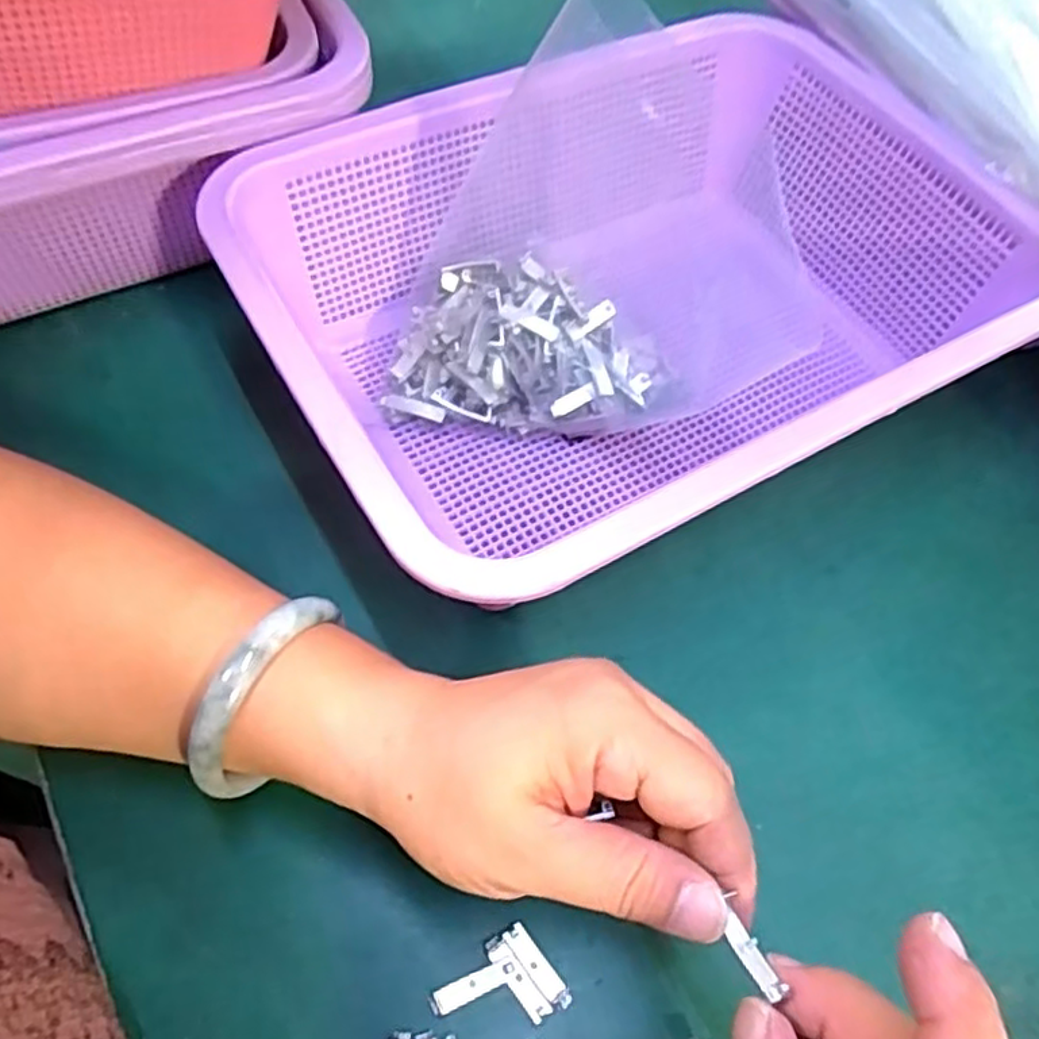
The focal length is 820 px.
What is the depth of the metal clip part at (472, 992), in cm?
25.9
